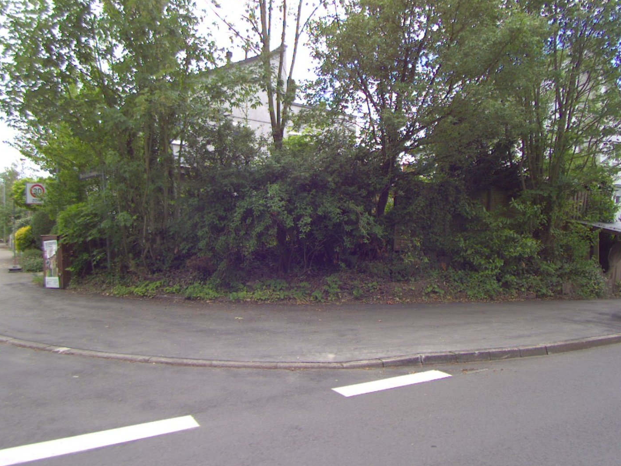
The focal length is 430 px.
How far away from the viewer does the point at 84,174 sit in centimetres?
1087

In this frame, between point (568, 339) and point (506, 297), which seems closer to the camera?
point (568, 339)

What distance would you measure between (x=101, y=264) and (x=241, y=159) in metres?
4.59

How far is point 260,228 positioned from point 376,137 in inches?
131

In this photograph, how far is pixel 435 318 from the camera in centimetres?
786

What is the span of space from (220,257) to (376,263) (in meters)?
3.69

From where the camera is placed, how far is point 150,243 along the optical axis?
434 inches

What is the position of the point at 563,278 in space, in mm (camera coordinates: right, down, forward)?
(6851, 1180, 12466)

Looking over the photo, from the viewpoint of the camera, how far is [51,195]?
36.8ft

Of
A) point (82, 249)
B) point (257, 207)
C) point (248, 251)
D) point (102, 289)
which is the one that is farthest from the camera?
point (82, 249)

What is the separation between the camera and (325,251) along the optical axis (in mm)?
10872

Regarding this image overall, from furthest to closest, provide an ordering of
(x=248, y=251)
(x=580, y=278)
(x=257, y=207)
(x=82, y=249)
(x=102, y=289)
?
(x=580, y=278), (x=82, y=249), (x=102, y=289), (x=248, y=251), (x=257, y=207)

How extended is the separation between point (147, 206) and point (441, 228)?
7.78 m

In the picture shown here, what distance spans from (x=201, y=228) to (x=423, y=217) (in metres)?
6.10

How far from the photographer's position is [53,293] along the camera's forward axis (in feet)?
30.9

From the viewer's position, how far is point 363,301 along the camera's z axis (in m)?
9.43

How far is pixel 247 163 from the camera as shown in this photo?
36.2 feet

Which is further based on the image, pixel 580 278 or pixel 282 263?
pixel 580 278

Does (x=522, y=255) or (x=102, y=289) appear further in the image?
(x=522, y=255)

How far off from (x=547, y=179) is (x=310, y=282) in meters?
7.26

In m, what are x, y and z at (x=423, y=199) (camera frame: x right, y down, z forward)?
(2.96, -0.85, 11.76)

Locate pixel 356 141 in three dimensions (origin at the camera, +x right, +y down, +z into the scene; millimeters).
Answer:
(992, -1923, 9634)

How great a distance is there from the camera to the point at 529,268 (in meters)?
12.5
